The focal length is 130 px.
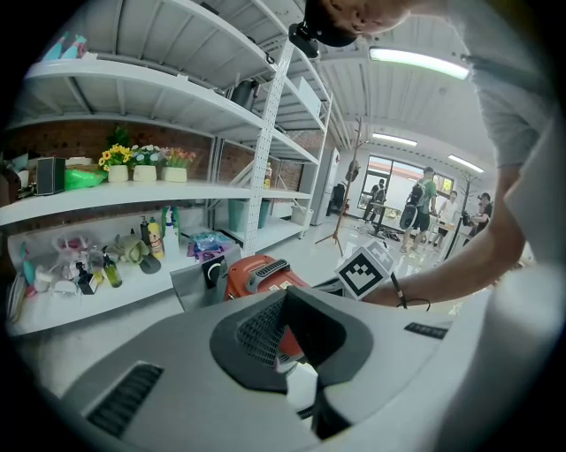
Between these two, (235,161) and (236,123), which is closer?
(236,123)

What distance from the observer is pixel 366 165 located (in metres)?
4.259

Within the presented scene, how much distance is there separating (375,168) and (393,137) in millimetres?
1884

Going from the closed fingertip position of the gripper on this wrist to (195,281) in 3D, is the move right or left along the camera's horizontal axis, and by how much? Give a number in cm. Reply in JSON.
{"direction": "left", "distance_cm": 28.7}

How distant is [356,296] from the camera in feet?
0.620

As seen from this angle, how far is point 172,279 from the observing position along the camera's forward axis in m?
0.304

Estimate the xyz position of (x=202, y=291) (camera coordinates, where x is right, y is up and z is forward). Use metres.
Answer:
(-0.274, -0.216, 0.372)

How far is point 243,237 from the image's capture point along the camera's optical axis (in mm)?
1112

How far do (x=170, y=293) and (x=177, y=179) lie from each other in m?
0.662

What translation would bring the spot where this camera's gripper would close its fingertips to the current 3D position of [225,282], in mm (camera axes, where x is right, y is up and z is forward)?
(-175, -102, 226)

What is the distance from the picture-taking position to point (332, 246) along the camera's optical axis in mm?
1750

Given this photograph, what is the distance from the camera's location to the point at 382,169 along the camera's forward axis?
13.541 ft

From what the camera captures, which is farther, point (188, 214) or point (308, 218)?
point (308, 218)

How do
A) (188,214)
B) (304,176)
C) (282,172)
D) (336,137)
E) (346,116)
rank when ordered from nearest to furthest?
1. (188,214)
2. (282,172)
3. (304,176)
4. (346,116)
5. (336,137)

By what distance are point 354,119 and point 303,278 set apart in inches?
152.85

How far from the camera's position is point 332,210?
196.66 inches

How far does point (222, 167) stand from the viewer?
120.8 cm

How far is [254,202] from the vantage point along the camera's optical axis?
0.844 metres

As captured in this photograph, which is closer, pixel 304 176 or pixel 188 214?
pixel 188 214

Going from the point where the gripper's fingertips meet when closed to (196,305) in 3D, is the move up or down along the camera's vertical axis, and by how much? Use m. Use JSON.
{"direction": "down", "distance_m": 0.214}

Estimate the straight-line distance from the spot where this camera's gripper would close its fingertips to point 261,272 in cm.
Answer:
21.3

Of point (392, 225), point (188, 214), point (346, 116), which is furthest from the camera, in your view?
point (392, 225)

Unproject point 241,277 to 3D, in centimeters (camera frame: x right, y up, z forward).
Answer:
(-11.3, -13.4, 32.5)

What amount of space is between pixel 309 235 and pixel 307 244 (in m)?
0.381

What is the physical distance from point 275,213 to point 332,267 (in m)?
1.255

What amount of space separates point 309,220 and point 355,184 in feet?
12.738

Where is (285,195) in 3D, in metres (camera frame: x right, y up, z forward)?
(0.000, 0.266, 1.130)
